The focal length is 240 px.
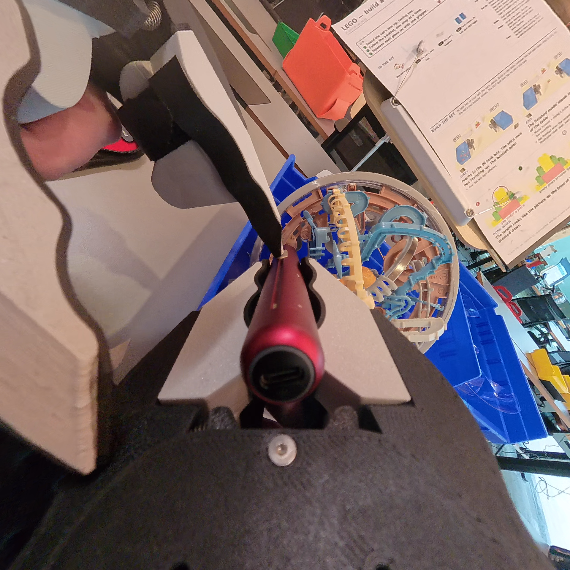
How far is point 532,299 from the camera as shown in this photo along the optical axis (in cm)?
345.5

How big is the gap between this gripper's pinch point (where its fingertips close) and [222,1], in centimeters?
204.5

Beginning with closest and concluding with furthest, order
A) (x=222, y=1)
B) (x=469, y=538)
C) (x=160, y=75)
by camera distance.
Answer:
(x=469, y=538)
(x=160, y=75)
(x=222, y=1)

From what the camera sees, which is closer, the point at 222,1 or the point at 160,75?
the point at 160,75

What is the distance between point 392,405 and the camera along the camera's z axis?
62 millimetres

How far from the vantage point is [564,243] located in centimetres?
467.8

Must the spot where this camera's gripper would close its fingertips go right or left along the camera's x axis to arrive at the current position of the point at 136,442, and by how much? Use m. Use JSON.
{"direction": "left", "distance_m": 0.034}

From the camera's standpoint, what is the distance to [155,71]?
9.1 cm

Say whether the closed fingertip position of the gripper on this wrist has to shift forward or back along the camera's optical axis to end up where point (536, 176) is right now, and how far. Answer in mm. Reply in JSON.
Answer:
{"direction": "forward", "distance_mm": 207}

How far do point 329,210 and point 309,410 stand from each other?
0.579 feet

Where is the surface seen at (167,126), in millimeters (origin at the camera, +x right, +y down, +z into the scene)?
(-52, -69, 105)

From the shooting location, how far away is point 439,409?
6.1cm

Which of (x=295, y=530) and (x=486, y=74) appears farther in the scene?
(x=486, y=74)

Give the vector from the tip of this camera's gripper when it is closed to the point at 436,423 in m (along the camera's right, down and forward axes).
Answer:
(0.036, 0.048, -0.094)

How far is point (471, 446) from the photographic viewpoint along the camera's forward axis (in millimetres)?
54

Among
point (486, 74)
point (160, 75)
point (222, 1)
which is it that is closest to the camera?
point (160, 75)

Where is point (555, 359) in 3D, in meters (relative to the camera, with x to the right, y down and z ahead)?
(4.383, 1.211, 3.878)

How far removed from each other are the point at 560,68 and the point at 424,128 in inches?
9.26

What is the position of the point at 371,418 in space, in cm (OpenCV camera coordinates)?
(2.2, 3.4, 6.0)

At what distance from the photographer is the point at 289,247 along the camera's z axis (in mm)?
184

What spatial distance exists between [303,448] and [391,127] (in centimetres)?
43.3

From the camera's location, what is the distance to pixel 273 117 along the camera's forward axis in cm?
48.4

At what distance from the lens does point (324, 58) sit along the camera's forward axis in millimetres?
1332

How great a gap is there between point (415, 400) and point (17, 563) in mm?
83

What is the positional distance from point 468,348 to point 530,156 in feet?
0.985

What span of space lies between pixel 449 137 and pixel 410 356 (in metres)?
0.400

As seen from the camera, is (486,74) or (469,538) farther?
(486,74)
